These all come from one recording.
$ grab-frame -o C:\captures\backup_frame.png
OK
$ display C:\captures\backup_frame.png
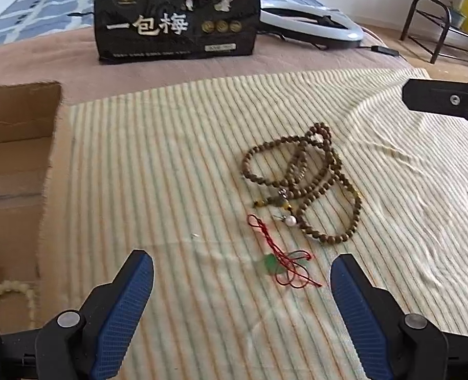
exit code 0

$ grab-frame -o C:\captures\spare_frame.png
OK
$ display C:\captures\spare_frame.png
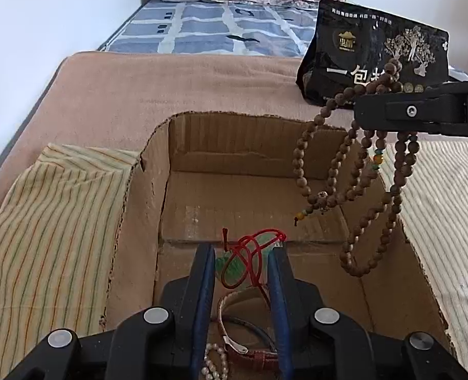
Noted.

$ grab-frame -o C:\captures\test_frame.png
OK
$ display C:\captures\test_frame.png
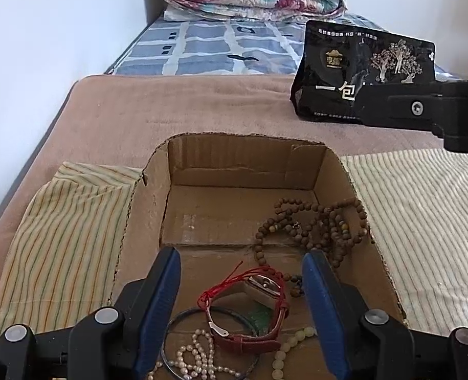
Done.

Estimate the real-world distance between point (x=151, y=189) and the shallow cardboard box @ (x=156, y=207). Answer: around 18 millimetres
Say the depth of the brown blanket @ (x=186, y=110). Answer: around 471 millimetres
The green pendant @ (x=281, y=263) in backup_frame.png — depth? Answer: around 217 millimetres
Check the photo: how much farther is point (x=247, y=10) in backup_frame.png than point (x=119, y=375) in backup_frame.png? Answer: around 239 millimetres
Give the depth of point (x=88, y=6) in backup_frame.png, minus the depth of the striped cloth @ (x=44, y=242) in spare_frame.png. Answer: 387 millimetres
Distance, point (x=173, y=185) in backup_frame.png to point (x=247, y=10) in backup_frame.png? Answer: around 295 millimetres
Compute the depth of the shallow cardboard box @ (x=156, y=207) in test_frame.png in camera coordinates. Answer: around 275 millimetres
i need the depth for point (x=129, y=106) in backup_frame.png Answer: around 325 millimetres
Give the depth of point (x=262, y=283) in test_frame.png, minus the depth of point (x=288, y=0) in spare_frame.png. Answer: -761 millimetres
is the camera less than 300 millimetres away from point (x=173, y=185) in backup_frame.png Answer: yes
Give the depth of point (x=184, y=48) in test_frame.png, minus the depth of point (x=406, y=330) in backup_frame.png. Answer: 702 millimetres
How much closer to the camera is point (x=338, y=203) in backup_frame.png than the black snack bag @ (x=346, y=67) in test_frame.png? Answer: 152 millimetres
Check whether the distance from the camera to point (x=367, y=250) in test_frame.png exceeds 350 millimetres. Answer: no
